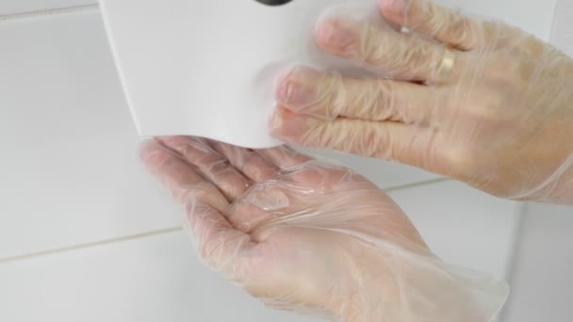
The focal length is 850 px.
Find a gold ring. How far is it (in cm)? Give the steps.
Pixel: (446, 66)
Opposite edges: (439, 82), (452, 48)
Span in pixels = √((452 − 439)² + (82 − 48)²) = 36 px
True span ≈ 1.9 cm
Depth = focal length × true span / span in pixels = 850 × 1.9 / 36 = 44.9 cm
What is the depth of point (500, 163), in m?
0.476
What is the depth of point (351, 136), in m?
0.450
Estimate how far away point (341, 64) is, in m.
0.431
